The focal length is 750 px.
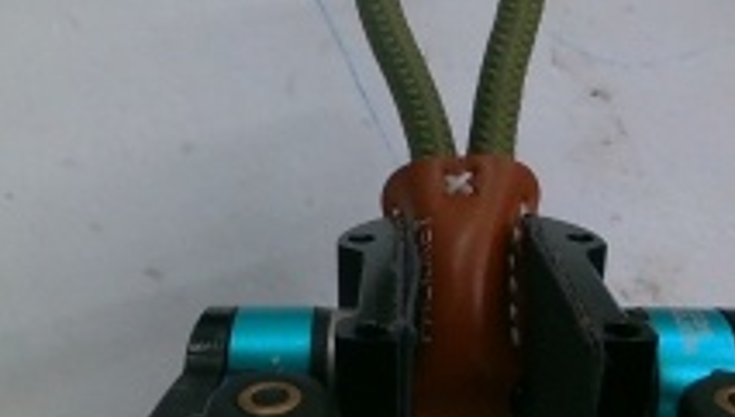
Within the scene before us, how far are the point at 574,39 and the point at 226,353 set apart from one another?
155 millimetres

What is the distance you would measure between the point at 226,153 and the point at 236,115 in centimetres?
1.1

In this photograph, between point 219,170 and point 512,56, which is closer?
point 512,56

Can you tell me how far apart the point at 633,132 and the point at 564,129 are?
19 millimetres

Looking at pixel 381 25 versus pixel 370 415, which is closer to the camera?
pixel 370 415

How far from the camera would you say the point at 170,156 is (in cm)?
17.3

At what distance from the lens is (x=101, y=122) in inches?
6.84

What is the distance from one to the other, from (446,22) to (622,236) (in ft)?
0.24

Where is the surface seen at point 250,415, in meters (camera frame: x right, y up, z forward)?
(-0.011, -0.019, 0.068)

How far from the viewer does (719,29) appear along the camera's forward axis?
215mm

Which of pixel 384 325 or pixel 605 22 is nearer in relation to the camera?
pixel 384 325

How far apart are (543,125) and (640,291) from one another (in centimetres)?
4.8

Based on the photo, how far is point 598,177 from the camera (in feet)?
0.61

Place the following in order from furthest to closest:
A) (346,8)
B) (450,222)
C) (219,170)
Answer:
(346,8), (219,170), (450,222)

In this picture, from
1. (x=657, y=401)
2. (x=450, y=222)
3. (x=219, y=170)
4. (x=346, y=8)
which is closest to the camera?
(x=657, y=401)

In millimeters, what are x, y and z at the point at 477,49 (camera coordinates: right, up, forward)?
(29, 42, 198)

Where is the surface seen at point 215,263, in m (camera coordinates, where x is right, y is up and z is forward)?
(-0.033, -0.012, 0.164)

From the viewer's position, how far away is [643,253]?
0.591 ft

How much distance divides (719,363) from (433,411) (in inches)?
1.37

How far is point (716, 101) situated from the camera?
0.20 m

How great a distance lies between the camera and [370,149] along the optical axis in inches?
7.13

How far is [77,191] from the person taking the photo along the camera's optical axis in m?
0.17

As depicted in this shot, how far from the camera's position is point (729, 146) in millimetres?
198
